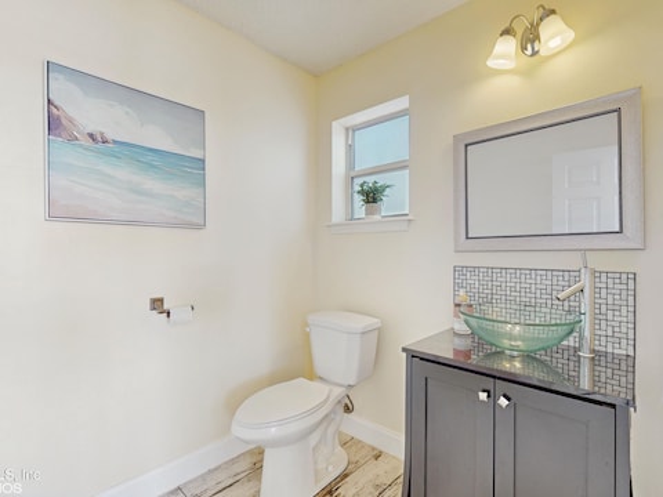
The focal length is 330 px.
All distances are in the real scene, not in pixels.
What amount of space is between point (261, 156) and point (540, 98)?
59.8 inches

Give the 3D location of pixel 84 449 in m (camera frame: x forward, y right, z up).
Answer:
(1.50, -1.04, -0.86)

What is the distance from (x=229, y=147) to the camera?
1.95 metres

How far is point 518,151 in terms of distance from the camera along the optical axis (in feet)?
4.73

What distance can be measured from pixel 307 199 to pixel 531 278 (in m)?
1.49

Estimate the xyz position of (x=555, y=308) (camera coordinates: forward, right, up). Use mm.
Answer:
(1339, 956, -254)

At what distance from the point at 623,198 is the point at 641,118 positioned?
0.29 meters

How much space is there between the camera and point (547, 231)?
135cm

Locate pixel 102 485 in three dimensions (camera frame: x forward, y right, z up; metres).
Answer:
(1.54, -1.00, -1.04)

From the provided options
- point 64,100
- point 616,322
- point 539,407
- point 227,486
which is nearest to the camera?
point 539,407

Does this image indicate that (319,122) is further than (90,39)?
Yes

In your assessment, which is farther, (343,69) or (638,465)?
(343,69)

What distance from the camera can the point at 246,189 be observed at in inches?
79.8

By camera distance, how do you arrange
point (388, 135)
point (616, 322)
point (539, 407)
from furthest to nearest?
point (388, 135) → point (616, 322) → point (539, 407)

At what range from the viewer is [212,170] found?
188 cm

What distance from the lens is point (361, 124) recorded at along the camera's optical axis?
7.55 feet

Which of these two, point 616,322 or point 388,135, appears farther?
point 388,135

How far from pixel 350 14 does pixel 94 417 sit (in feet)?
7.55

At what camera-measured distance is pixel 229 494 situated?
166 centimetres

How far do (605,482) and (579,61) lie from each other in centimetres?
150

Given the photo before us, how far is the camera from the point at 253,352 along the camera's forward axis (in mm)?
2064

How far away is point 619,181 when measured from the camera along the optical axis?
1.18m

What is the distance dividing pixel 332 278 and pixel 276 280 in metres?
0.37
